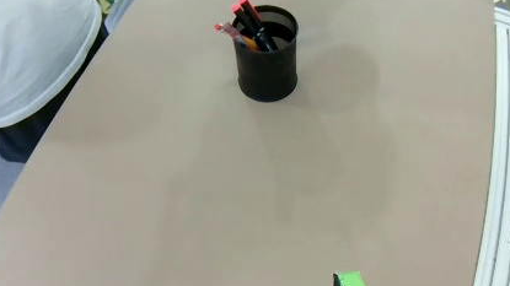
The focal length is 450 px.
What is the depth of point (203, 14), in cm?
69.0
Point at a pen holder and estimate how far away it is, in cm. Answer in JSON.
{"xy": [267, 73], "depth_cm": 54.1}
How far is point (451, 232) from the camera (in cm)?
47.0
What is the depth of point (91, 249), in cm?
53.4
